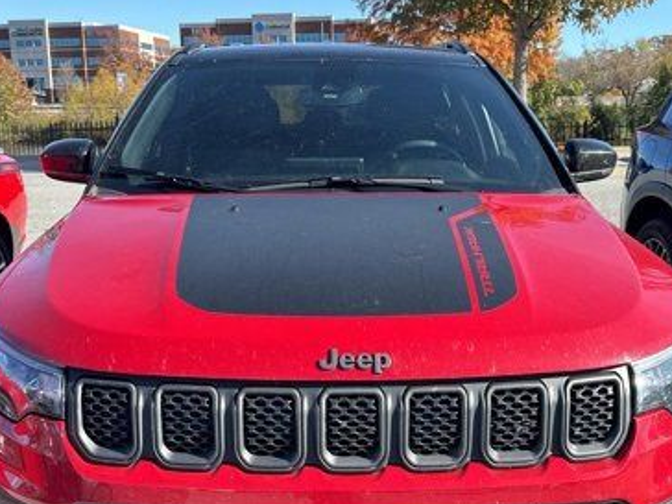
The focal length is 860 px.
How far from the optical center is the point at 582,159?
12.1 ft

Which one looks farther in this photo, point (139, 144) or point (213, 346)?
point (139, 144)

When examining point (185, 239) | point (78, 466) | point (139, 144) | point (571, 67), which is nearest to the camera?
point (78, 466)

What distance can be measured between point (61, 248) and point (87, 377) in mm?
679

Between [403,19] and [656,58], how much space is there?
19.8 meters

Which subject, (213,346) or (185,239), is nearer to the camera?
(213,346)

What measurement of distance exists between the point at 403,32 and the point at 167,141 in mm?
22982

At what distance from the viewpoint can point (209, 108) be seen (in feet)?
11.1

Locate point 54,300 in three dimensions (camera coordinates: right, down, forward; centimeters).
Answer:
(-69, 12, 209)

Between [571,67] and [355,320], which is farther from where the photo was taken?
[571,67]

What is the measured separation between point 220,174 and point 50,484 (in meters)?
1.42

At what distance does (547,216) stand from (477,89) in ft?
3.60

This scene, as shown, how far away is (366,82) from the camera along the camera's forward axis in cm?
352

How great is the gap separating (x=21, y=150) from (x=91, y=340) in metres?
25.7

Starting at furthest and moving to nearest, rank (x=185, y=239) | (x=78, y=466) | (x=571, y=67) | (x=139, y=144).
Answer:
(x=571, y=67)
(x=139, y=144)
(x=185, y=239)
(x=78, y=466)

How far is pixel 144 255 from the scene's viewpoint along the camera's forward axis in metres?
2.30

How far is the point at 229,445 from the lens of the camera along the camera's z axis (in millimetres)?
1841

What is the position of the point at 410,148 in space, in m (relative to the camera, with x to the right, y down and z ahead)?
(0.28, -0.38, 3.20)

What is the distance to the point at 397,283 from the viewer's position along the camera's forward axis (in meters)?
2.11

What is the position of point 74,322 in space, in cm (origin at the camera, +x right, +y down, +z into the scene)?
(-61, 16, 198)

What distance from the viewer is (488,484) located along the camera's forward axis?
72.1 inches

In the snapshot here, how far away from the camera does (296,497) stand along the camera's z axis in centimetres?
181

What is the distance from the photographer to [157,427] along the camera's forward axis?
6.05ft
